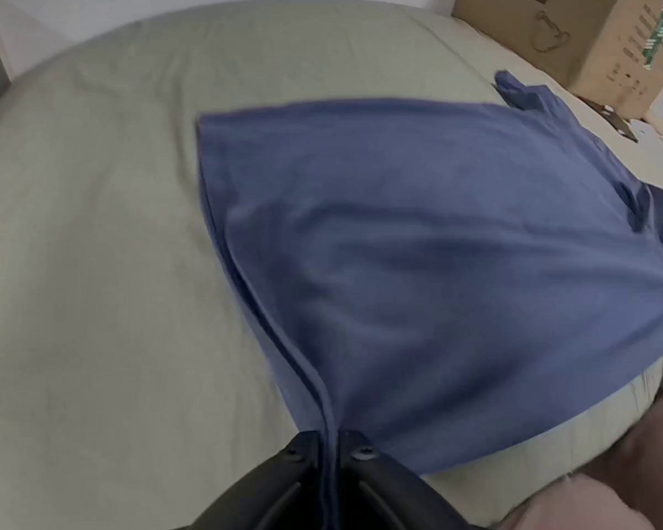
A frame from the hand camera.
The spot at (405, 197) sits 10in from the camera.
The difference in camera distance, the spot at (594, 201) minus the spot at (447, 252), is 3in.
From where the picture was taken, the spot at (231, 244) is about 8in away.
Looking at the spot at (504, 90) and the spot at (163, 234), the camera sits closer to the spot at (163, 234).
